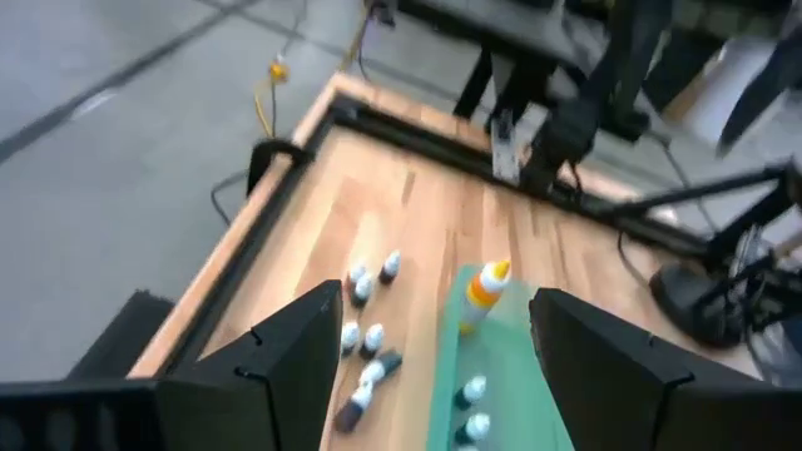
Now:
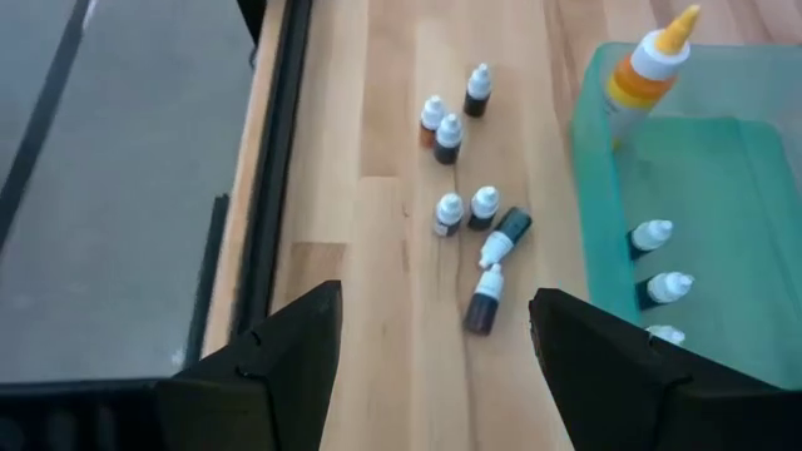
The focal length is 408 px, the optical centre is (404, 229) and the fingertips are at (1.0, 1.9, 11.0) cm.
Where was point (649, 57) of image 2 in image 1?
[487, 277]
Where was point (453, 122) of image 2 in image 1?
[368, 280]
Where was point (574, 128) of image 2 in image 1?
[444, 310]
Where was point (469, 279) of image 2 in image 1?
[347, 390]
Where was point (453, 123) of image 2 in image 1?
[368, 281]
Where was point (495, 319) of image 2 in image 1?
[357, 425]
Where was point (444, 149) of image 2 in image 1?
[357, 298]
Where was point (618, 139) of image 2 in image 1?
[468, 325]
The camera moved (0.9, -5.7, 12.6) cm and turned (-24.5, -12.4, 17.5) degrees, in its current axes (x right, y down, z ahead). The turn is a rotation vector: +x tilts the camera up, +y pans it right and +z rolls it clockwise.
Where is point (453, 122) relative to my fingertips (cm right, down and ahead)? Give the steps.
Match in image 1: (368, 280)
Lens distortion: small
Corrected for the turn = (368, 280) rotated by (24.5, 12.4, -17.5) degrees = (447, 98)
Shift in y = 98 - 122 = -24 px
Pixels from centre = 98 - 229 = -131 px
Depth = (focal length * move down - pixels from centre * move ahead) / shift = (408 * (-5.7) - (-131) * 12.6) / (-24) = (-2325.6 - (-1650.6)) / (-24) = -675 / (-24) = 28.1 cm
Right of the camera = (x - centre x) * depth / focal length = (453 - 404) * 28.1 / 408 = 3.4 cm
Down from the camera = (y - centre y) * depth / focal length = (122 - 229) * 28.1 / 408 = -7.4 cm
Offset = (right, down, depth) - fingertips = (3.4, -7.4, 28.1) - (1.0, 1.9, 11.0) = (2.4, -9.3, 17.1) cm
Between the fingers? no
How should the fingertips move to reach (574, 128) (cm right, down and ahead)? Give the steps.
Match in image 1: (444, 310)
Lens distortion: small
Corrected for the turn = (444, 310) rotated by (24.5, 12.4, -17.5) degrees = (534, 103)
Shift in x = 534 - 574 = -40 px
Pixels from centre = 534 - 404 = 130 px
Depth = (focal length * move right - pixels from centre * move ahead) / shift = (408 * 0.9 - 130 * 12.6) / (-40) = (367.2 - 1638) / (-40) = -1270.8 / (-40) = 31.8 cm
Right of the camera ≈ 13.4 cm
Down from the camera ≈ -8.0 cm
Offset = (right, down, depth) - fingertips = (13.4, -8.0, 31.8) - (1.0, 1.9, 11.0) = (12.4, -9.9, 20.8) cm
Between the fingers? no
